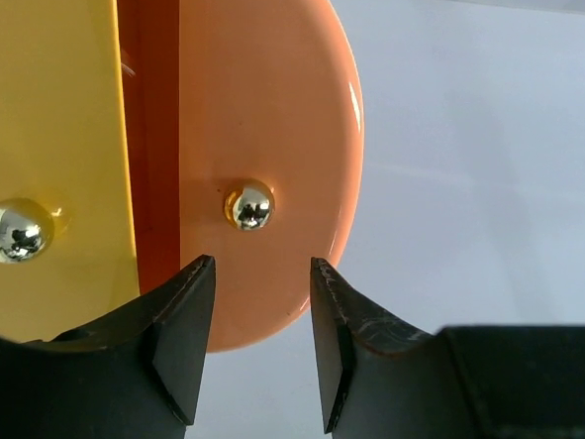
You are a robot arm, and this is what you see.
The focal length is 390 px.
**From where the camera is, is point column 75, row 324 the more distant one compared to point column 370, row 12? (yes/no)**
No

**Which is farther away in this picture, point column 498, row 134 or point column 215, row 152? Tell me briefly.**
Point column 498, row 134 is the more distant one.

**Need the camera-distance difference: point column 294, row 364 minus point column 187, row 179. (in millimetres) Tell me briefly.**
460 mm farther.

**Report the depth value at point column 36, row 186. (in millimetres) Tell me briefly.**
I'd estimate 129 mm.

